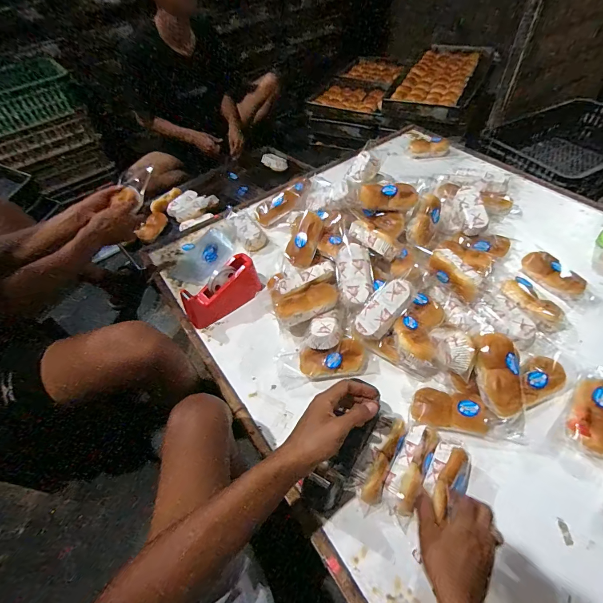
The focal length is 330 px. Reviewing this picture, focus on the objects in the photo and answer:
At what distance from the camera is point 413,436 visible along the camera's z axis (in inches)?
22.53

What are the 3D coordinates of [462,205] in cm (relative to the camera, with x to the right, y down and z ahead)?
(43.2, -25.7, 89.4)

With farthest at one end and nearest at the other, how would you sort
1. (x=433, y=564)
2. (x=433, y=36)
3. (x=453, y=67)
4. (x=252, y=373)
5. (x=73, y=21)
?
(x=433, y=36)
(x=453, y=67)
(x=73, y=21)
(x=252, y=373)
(x=433, y=564)

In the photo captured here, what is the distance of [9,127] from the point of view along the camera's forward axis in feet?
4.357

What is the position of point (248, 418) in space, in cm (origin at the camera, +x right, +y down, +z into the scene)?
(-10.7, 23.3, 66.2)

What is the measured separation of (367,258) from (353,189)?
0.805ft

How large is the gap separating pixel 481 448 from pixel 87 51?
210.1 centimetres

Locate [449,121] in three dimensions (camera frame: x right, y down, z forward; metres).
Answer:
(0.617, -0.746, 1.382)

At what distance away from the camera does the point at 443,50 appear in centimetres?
179.2

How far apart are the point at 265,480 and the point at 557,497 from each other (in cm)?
50.0

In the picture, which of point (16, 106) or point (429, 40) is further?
point (429, 40)

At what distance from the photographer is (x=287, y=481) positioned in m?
0.387

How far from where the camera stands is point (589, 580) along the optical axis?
47.6 cm

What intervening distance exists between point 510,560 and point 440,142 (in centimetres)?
124.3

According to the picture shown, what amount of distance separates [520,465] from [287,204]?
0.867 metres

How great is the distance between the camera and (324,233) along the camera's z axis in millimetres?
862

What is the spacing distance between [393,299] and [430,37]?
7.496 feet

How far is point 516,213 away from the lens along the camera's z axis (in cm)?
99.4

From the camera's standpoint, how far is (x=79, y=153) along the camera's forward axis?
5.185ft

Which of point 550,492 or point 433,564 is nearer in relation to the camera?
point 433,564

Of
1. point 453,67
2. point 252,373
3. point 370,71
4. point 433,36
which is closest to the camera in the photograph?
point 252,373

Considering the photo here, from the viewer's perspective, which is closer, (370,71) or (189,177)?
(189,177)

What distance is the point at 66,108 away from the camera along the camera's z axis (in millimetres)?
1447
